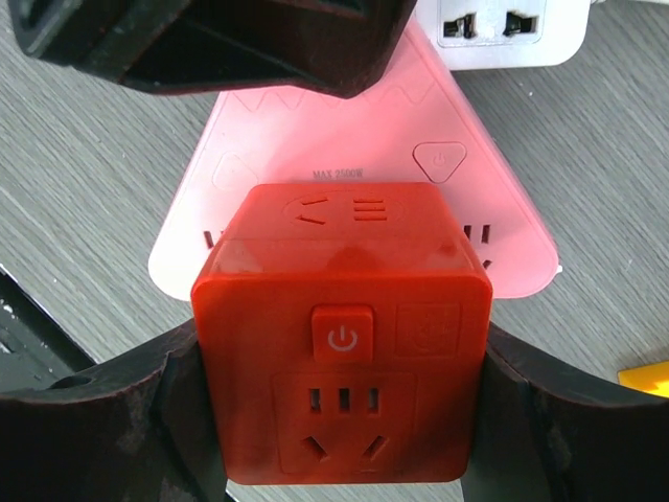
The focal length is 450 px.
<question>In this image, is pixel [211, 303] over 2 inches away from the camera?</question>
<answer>yes</answer>
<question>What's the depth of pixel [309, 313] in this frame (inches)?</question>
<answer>3.6 inches</answer>
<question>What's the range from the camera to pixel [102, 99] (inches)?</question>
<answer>7.7 inches</answer>
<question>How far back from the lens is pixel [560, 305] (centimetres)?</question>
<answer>19.1 centimetres</answer>
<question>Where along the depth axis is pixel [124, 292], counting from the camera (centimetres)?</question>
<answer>21.2 centimetres</answer>
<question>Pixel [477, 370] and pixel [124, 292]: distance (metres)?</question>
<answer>0.173 metres</answer>
